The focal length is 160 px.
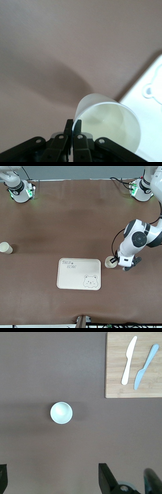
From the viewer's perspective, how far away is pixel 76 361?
1.895 feet

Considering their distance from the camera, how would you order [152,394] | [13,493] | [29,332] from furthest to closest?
[13,493] > [152,394] > [29,332]

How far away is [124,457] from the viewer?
67.7cm

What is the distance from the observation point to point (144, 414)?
64.6 centimetres

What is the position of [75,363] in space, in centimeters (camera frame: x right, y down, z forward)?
(-1.9, -18.4, 57.9)

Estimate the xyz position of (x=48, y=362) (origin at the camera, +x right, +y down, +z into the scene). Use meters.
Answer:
(-0.121, -0.190, 0.568)

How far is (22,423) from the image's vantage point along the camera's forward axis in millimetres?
605

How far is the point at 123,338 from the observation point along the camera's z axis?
0.568m

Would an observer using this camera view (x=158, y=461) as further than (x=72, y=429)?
Yes

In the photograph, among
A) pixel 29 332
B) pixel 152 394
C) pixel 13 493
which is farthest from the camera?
pixel 13 493

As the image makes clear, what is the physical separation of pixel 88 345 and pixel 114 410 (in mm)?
265

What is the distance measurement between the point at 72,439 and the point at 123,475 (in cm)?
27.3

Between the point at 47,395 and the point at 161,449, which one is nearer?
the point at 47,395

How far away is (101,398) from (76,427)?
15.0 cm

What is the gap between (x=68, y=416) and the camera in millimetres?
572

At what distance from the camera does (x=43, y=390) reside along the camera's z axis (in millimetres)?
586

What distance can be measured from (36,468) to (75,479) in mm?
177

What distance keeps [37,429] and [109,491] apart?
0.534m

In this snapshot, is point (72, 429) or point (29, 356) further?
point (72, 429)

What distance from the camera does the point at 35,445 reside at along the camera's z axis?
2.062ft

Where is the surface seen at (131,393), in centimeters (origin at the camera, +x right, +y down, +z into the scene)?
(19.0, -7.3, 61.1)

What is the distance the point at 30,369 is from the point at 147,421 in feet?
1.642

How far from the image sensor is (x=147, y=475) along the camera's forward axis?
0.126m
